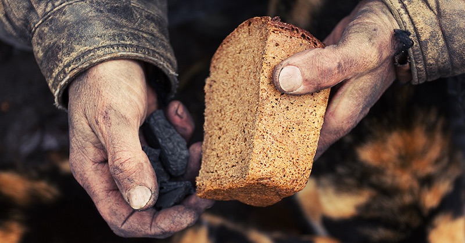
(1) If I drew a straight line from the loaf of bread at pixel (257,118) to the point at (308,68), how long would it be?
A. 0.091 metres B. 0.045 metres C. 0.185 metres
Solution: B
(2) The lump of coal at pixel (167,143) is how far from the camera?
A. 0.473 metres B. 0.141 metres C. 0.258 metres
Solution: A
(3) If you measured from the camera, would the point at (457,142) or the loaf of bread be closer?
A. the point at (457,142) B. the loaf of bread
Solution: B
